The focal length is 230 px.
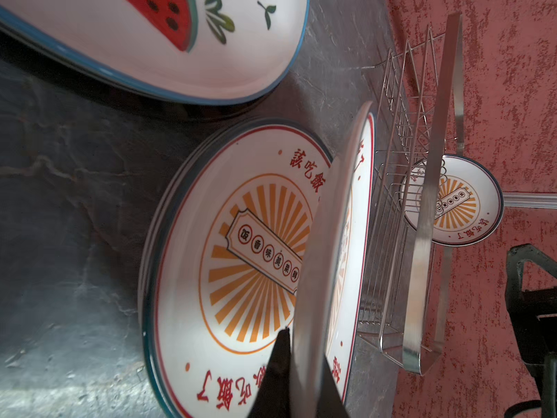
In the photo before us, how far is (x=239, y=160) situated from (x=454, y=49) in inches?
11.52

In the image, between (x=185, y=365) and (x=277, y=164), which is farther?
(x=277, y=164)

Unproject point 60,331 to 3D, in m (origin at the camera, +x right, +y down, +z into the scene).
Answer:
(-0.096, 0.051, 0.113)

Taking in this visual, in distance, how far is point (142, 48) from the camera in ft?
0.317

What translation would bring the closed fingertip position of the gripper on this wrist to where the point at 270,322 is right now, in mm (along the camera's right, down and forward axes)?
(-13, 34, 93)

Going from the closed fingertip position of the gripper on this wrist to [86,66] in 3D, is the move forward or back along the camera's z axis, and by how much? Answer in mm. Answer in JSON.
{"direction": "back", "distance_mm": 17}

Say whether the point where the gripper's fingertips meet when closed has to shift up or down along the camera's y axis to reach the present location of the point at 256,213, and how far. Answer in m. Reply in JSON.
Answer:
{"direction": "up", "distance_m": 0.048}

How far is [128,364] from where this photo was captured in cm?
13.4

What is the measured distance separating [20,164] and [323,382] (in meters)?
0.134

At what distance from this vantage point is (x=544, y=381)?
0.132m

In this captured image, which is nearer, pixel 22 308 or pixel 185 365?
pixel 22 308

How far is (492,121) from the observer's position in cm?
51.2

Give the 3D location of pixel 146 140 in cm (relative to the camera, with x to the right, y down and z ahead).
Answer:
(-7.0, -3.5, 13.3)

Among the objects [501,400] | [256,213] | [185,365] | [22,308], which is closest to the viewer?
[22,308]

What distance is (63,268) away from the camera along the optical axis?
112 millimetres

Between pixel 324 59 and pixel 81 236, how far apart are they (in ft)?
0.854

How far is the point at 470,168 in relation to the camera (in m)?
0.439

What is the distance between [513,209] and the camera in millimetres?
693

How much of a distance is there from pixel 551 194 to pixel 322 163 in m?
0.875

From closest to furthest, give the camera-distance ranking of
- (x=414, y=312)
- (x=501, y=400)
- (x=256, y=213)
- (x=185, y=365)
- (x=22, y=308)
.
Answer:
(x=22, y=308) < (x=185, y=365) < (x=256, y=213) < (x=414, y=312) < (x=501, y=400)

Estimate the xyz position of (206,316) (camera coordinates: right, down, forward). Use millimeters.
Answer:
(-41, 59, 142)

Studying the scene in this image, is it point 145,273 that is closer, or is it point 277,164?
point 145,273

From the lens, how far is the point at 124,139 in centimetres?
12.5

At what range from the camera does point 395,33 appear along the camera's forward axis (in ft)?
1.419

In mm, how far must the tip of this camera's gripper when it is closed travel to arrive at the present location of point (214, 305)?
69

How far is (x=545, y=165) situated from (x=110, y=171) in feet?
2.952

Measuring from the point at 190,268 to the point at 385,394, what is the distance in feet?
2.137
